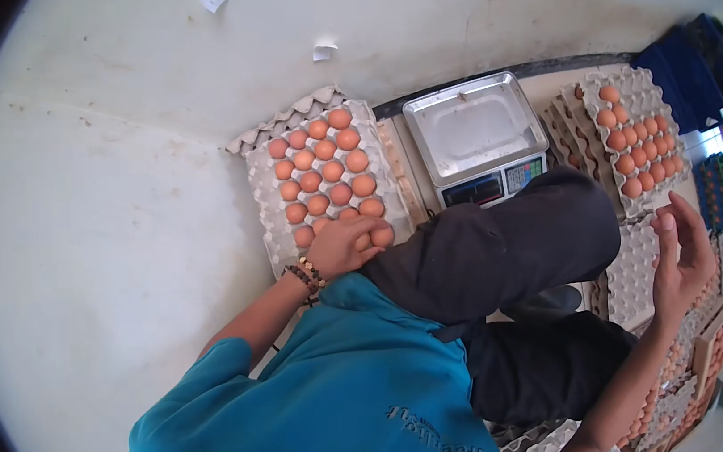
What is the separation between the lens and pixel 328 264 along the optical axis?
40.4 centimetres

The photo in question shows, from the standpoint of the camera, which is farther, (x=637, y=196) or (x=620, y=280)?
(x=620, y=280)

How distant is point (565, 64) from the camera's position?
0.579 meters

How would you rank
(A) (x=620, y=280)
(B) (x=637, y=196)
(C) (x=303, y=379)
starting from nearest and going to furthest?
(C) (x=303, y=379)
(B) (x=637, y=196)
(A) (x=620, y=280)

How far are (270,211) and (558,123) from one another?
69.8 cm

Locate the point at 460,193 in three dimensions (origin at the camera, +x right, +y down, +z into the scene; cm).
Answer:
(25.3, -8.3, 67.0)

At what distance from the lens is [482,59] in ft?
1.800

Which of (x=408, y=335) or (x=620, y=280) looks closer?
(x=408, y=335)

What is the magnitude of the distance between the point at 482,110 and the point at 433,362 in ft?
1.961

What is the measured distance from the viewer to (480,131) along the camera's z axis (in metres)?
0.611

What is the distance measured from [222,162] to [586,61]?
113.9 centimetres

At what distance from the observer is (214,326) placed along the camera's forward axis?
1.359ft

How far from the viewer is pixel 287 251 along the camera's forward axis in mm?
548

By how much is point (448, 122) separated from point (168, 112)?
0.630 meters

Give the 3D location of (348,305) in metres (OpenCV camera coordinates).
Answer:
(-0.021, 0.121, 0.410)

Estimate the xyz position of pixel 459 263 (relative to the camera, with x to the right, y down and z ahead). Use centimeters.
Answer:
(11.9, 4.6, 31.8)

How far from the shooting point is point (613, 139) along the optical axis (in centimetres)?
33.3

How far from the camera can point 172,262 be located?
355 mm

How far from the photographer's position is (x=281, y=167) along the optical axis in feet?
1.729

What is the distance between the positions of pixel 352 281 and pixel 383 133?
13.20 inches

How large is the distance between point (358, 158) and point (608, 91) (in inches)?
21.53

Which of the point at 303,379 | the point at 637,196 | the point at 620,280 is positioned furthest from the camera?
the point at 620,280

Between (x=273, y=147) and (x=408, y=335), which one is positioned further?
(x=273, y=147)
